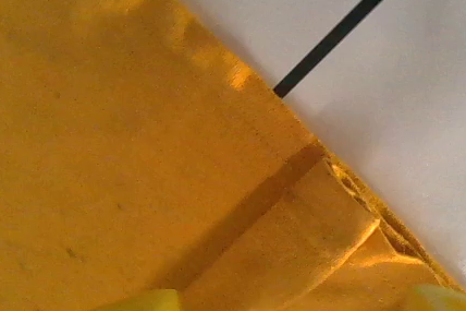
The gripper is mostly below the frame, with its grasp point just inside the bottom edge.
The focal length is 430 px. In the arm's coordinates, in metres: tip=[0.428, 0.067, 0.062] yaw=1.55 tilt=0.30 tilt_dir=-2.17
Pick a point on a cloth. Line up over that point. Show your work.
Cloth: pixel (117, 160)
Spot straight below the gripper: (325, 218)
Gap right in the picture ≈ -0.074 m
Gap up in the picture ≈ 0.013 m
Picture right, in the arm's axes = (cos(yaw), sin(yaw)) = (cos(1.55), sin(1.55)) = (0.021, 1.000)
Picture up, in the arm's axes = (-sin(yaw), cos(yaw)) = (-1.000, 0.021)
Move = gap right × picture right + gap up × picture up = -0.074 × (0.021, 1.000) + 0.013 × (-1.000, 0.021) = (-0.015, -0.074) m
Goal = tip + move = (0.428, 0.067) + (-0.015, -0.074) = (0.413, -0.007) m
Length of the move = √((-0.015)² + (-0.074)²) = 0.076 m
Lined up already (within 0.02 m)? 0.076 ≥ 0.02, so no
